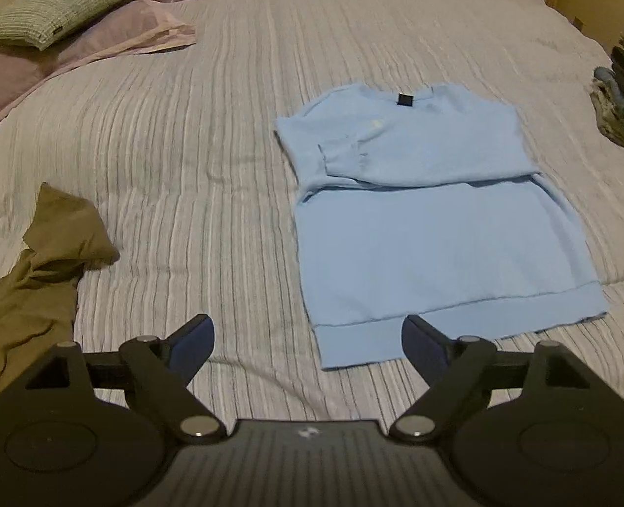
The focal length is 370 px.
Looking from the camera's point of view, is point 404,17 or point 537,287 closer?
point 537,287

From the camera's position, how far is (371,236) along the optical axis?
19.95 inches

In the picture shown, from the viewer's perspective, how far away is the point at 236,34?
2.859 ft

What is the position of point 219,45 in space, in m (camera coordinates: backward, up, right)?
(-0.843, 0.551, -0.248)

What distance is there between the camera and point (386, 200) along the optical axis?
1.781ft

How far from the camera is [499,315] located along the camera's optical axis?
1.403 ft

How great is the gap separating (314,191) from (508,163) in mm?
348

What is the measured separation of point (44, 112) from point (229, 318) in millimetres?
613

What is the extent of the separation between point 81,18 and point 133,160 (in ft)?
1.77

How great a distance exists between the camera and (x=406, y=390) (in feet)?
1.28

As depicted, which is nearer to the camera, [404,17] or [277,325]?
[277,325]

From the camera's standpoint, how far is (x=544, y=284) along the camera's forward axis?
444 mm

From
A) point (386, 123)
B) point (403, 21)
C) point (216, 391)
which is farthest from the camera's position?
point (403, 21)

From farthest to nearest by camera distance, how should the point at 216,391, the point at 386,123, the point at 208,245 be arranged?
the point at 386,123
the point at 208,245
the point at 216,391

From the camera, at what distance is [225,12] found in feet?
3.16

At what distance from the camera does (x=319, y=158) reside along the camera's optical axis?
590mm

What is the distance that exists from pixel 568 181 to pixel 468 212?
25.0 centimetres

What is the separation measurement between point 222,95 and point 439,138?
0.45m

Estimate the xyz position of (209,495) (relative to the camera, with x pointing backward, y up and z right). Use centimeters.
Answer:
(-4.6, -3.7, -1.5)

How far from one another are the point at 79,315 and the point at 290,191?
1.240 ft

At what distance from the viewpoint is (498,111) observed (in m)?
0.64

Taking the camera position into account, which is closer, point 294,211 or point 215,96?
point 294,211

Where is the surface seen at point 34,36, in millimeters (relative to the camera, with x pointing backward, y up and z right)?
(-576, 510, -673)
